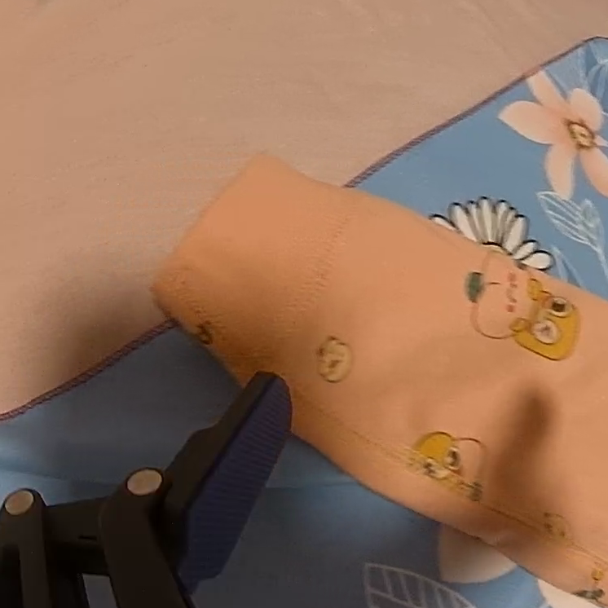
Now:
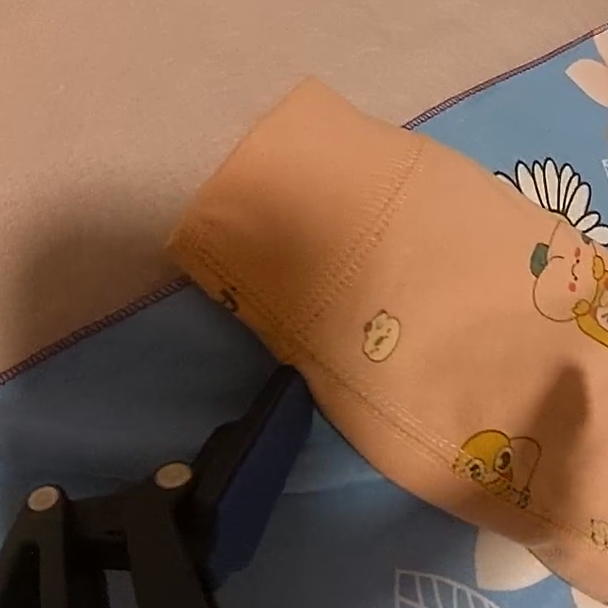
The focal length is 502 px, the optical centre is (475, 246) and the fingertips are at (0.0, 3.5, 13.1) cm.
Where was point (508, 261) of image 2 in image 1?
[446, 290]
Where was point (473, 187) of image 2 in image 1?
[409, 231]
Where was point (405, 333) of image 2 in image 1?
[356, 356]
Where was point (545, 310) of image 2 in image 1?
[484, 330]
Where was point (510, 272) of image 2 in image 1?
[449, 299]
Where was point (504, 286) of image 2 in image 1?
[444, 312]
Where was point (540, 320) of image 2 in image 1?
[480, 338]
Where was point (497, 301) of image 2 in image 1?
[439, 324]
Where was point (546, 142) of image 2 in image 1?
[481, 182]
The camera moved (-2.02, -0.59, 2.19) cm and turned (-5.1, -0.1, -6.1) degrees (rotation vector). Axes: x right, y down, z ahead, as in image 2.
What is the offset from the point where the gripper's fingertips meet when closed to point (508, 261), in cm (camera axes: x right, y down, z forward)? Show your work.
In image 1: (446, 290)
Lens distortion: small
With the camera's turn undone = (446, 290) rotated by (5.1, 0.1, 6.1) degrees = (445, 242)
Parallax in x = 445 - 508 = -63 px
Pixels from centre = 445 - 475 = -30 px
Depth = (focal length · move right - pixels from centre · move ahead) / parallax = (502 · (-2.02) - (-30) · 2.19) / (-63) = (-1014.04 - (-65.7)) / (-63) = -948.34 / (-63) = 15.1 cm
Right of the camera = (x - centre x) · depth / focal length = (508 - 475) · 15.1 / 502 = 1.0 cm
Down from the camera = (y - centre y) · depth / focal length = (261 - 246) · 15.1 / 502 = 0.5 cm
Offset = (right, down, depth) - fingertips = (1.0, 0.5, 15.1) - (0.0, 3.5, 13.1) = (1.0, -3.0, 2.0) cm
Between the fingers? no
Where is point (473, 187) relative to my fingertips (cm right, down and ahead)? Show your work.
In image 1: (409, 231)
Lens distortion: small
With the camera's turn undone = (409, 231) rotated by (5.1, 0.1, 6.1) degrees = (414, 179)
Parallax in x = 414 - 473 = -59 px
Pixels from centre = 414 - 475 = -61 px
Depth = (focal length · move right - pixels from centre · move ahead) / parallax = (502 · (-2.02) - (-61) · 2.19) / (-59) = (-1014.04 - (-133.59)) / (-59) = -880.45 / (-59) = 14.9 cm
Right of the camera = (x - centre x) · depth / focal length = (473 - 475) · 14.9 / 502 = -0.1 cm
Down from the camera = (y - centre y) · depth / focal length = (187 - 246) · 14.9 / 502 = -1.8 cm
Offset = (right, down, depth) - fingertips = (-0.1, -1.8, 14.9) - (0.0, 3.5, 13.1) = (-0.1, -5.3, 1.8) cm
Between the fingers? no
